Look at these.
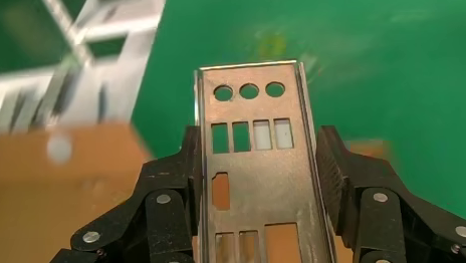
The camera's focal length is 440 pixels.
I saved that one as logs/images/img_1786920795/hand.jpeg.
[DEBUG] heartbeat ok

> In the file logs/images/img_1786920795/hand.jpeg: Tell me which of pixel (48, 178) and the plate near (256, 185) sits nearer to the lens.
I'd say the plate near (256, 185).
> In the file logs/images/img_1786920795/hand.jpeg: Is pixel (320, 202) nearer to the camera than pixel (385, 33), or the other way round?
The closer one is pixel (320, 202).
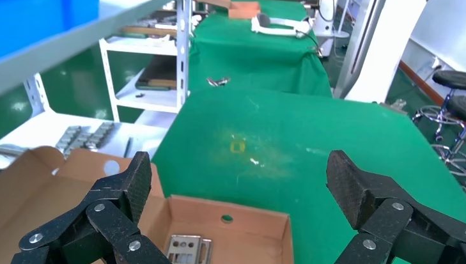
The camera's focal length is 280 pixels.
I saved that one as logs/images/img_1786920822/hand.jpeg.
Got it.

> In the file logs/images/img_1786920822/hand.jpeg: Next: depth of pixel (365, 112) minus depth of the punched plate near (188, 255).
It's 38.8 cm deeper.
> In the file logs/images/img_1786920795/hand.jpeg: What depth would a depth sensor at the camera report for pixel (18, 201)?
35.0 cm or so.
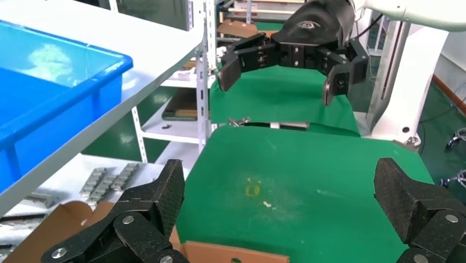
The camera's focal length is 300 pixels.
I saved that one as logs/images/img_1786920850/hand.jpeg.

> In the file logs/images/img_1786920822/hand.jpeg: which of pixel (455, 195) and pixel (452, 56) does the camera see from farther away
Farther: pixel (452, 56)
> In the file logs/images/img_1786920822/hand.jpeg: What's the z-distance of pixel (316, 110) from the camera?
Maybe 73.9 cm.
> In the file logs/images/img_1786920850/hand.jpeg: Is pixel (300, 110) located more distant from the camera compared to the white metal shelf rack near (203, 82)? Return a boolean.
true
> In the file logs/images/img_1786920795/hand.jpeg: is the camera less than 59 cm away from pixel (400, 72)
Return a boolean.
true
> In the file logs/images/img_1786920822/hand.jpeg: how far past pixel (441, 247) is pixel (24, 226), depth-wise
The gap is 23.8 cm.
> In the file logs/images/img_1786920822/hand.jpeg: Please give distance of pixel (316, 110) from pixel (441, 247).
I get 66.5 cm.
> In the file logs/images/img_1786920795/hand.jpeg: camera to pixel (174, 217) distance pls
11.1 cm or so.
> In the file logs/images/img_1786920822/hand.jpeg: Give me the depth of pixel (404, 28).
It's about 153.6 cm away.
